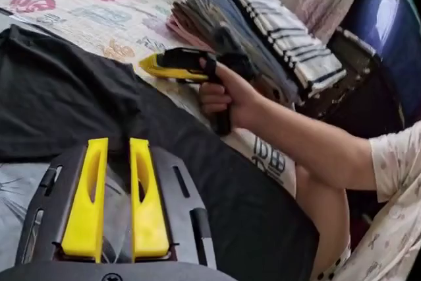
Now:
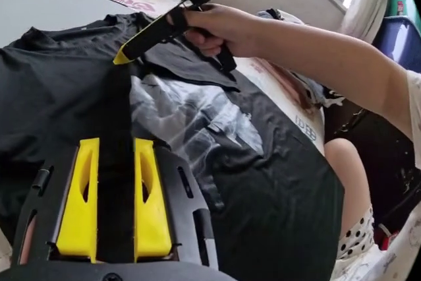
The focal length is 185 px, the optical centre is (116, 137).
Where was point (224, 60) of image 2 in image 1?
moved
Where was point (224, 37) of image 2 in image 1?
moved
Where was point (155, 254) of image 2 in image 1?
on the gripper
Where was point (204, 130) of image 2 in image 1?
hidden
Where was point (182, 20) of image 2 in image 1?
moved
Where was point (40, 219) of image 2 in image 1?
on the gripper
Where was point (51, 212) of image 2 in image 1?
on the gripper
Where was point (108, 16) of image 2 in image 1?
out of view
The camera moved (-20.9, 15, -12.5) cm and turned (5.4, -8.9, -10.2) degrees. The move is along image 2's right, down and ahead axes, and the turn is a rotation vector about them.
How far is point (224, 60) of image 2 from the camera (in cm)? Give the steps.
Match in image 1: it moved, so can't triangulate
Depth ~ 23.3 cm
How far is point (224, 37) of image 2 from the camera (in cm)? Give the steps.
Match in image 1: it moved, so can't triangulate
Depth ~ 19.9 cm
